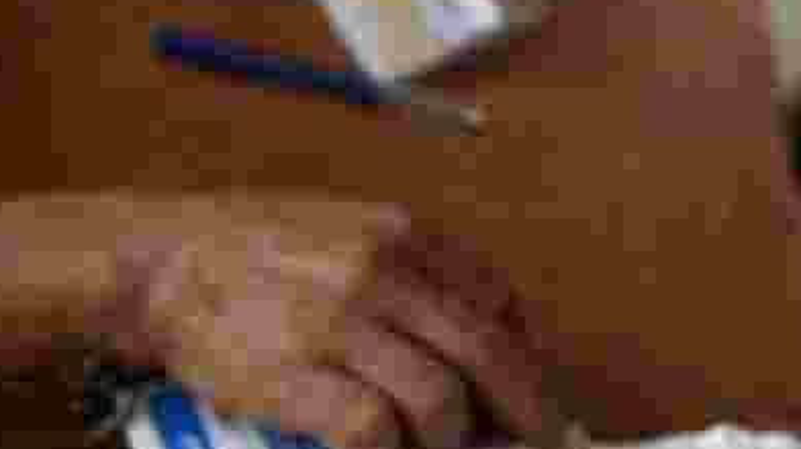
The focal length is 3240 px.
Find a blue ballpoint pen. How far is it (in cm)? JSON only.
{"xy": [309, 76], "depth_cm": 129.4}
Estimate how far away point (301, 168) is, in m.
1.26
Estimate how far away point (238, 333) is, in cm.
113.3
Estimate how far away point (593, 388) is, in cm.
117.9
